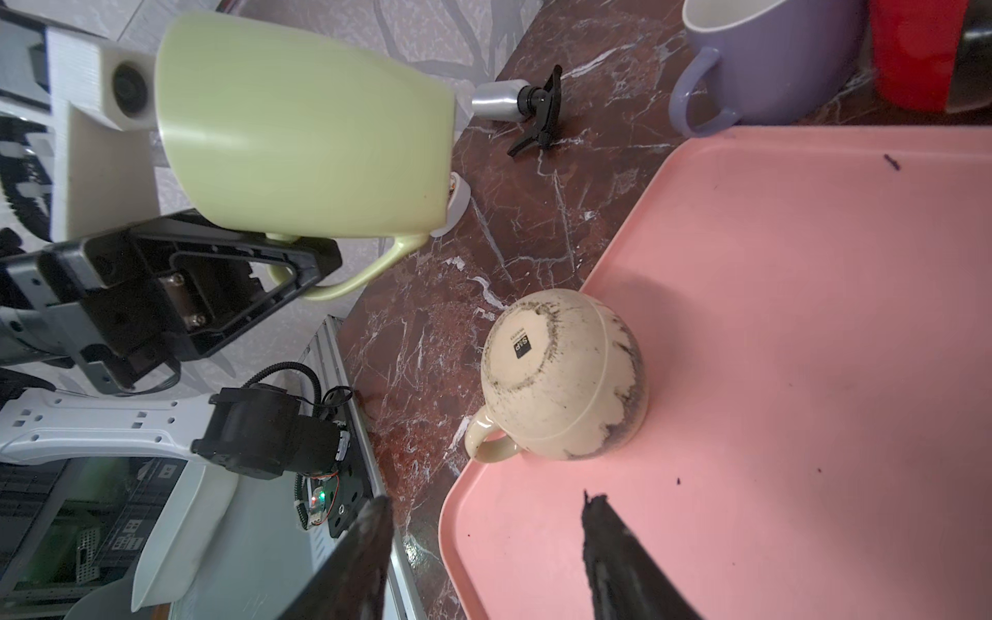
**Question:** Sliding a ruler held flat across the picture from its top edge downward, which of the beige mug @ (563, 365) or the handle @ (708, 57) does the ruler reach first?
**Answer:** the handle

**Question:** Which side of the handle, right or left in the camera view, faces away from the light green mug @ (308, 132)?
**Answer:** right

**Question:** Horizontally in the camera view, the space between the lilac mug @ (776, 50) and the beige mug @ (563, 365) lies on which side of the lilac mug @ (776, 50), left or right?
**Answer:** left

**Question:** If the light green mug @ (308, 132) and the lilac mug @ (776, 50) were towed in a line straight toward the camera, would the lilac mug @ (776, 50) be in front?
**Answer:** no

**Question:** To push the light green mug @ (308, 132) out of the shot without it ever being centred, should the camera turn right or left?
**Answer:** right

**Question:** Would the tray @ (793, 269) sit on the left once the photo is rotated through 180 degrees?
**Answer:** yes

